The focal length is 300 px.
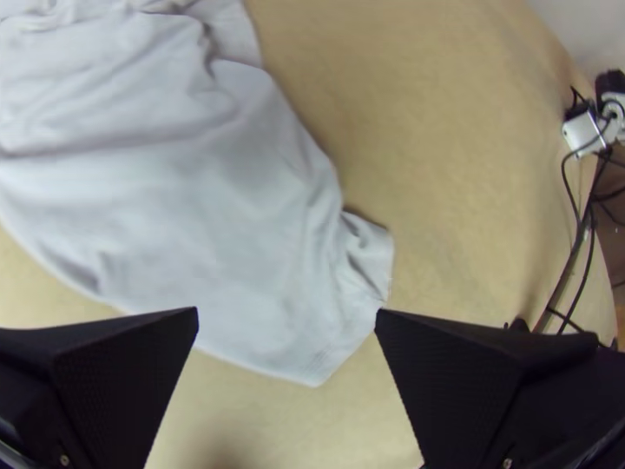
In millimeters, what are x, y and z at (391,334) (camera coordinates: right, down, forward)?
(28, 35, 98)

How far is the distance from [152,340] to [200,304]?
135mm

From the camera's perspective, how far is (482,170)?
0.846 feet

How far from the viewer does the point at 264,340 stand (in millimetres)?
204

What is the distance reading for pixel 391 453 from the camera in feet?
0.69

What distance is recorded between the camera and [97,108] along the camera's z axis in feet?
0.64

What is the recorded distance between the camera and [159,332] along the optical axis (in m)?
0.07

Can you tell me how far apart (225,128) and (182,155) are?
0.04 meters

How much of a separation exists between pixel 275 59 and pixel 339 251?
17.4 centimetres

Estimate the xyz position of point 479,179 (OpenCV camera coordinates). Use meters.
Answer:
(0.163, -0.053, 0.256)

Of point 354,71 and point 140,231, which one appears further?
point 354,71

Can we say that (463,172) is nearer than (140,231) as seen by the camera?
No

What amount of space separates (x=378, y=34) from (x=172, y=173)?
0.24 meters

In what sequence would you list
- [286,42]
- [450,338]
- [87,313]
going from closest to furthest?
[450,338]
[87,313]
[286,42]

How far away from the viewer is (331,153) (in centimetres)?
22.9

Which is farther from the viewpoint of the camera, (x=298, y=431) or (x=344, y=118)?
(x=344, y=118)

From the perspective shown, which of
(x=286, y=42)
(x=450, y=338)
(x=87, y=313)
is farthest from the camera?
(x=286, y=42)

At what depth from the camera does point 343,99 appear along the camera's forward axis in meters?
0.24

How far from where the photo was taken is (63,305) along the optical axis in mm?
174

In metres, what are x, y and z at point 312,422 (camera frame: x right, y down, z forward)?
(0.003, 0.148, 0.203)

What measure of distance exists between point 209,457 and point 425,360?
0.701ft

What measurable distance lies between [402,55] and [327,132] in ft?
0.44

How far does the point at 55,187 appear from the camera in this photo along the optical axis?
18.1 centimetres
